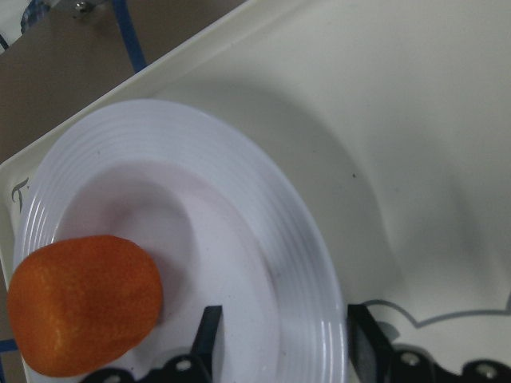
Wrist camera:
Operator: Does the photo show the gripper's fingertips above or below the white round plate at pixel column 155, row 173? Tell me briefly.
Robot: The gripper's fingertips appear below the white round plate at pixel column 155, row 173 in the photo.
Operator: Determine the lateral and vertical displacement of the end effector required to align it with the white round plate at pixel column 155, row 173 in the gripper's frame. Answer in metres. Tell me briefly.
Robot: Shift 0.065 m left and 0.063 m up.
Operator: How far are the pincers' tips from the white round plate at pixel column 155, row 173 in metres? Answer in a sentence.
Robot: From the fingertips, the distance to the white round plate comes to 0.099 m.
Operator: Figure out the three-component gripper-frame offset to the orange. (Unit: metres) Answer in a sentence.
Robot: The fingertips will meet the orange after a gripper-frame move of 0.092 m left, 0.008 m up and 0.013 m forward.
